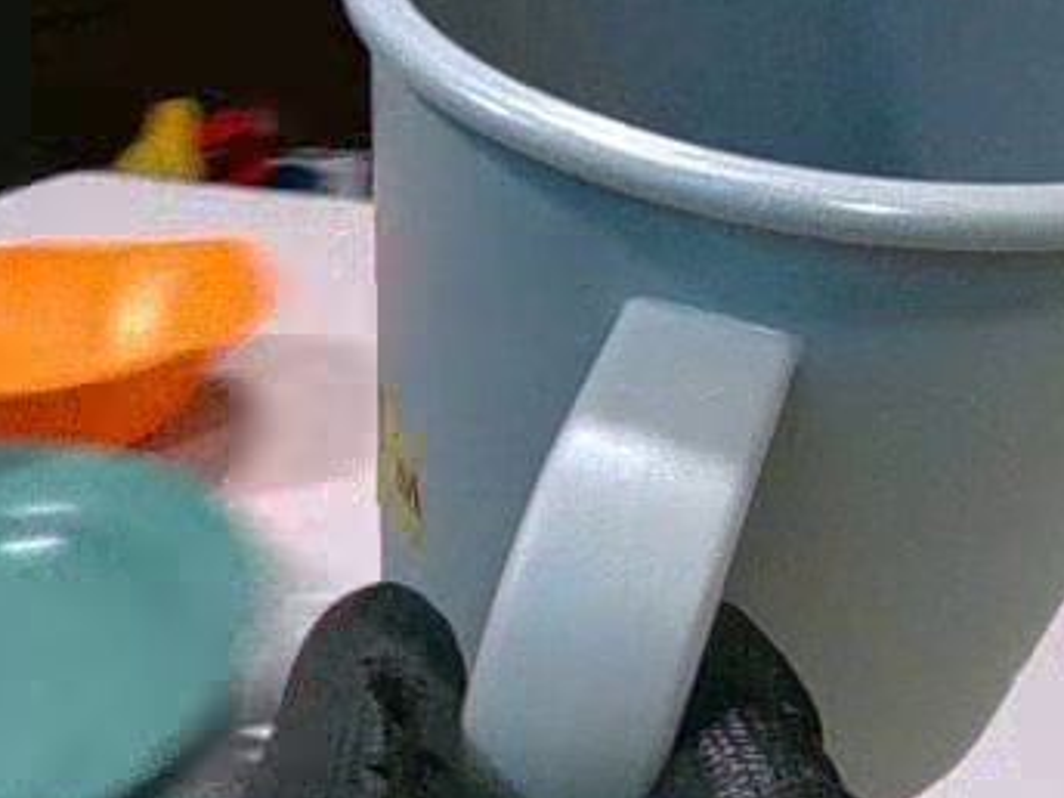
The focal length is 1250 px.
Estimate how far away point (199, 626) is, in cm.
33.0
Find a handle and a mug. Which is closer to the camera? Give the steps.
Handle: at (601, 617), depth ≈ 6.9 cm
Mug: at (876, 85), depth ≈ 14.9 cm
Comparison: 6.9 < 14.9
Closer to the camera: handle
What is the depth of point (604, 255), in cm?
9.0
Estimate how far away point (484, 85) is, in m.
0.088
